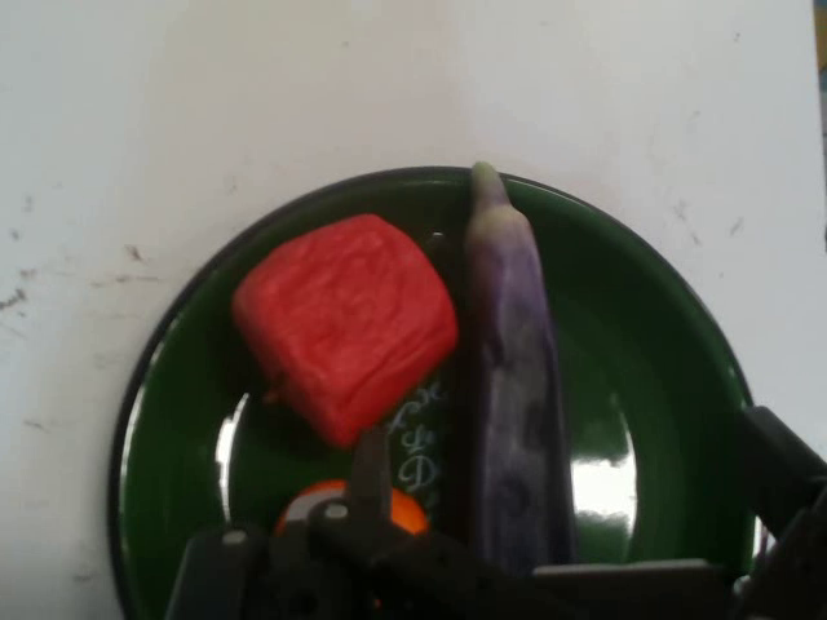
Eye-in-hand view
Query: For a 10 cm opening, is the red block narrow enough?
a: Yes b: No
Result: a: Yes
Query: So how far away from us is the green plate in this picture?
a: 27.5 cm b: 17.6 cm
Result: a: 27.5 cm
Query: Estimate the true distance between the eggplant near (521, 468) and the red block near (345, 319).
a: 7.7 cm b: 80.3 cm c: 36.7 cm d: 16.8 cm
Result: a: 7.7 cm
